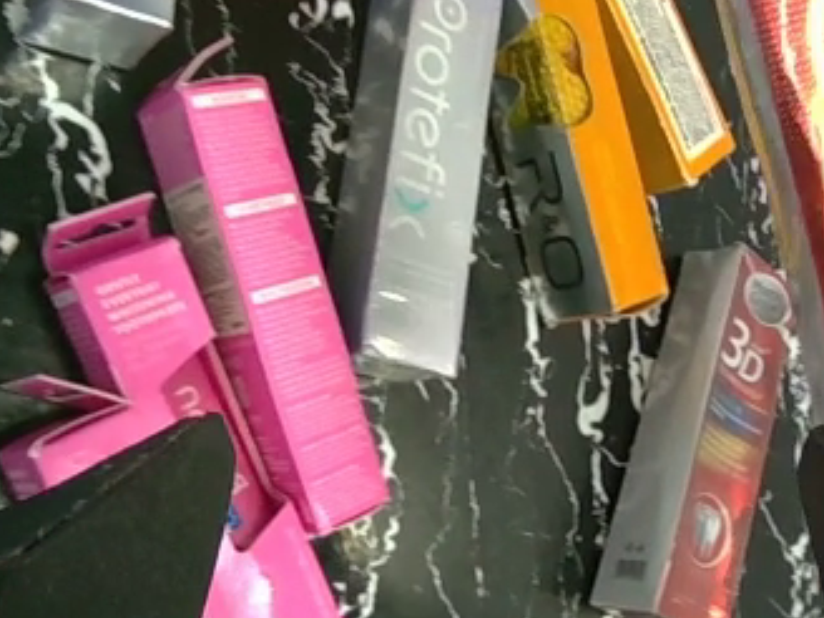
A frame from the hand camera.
How far sideways must you move the gripper to be aligned with the silver-grey box at pixel (410, 189) (centimeters)?
Answer:
left: 4.6
How far ahead along the tool axis is the silver-grey box at pixel (410, 189) from the TCP (centimeters)? Digits only.
Answer:
20.0
